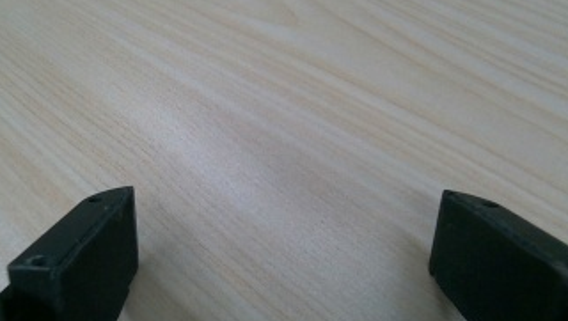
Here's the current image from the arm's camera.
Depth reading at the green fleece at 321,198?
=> This photo doesn't show any green fleece.
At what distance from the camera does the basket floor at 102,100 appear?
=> I can't see the basket floor here.
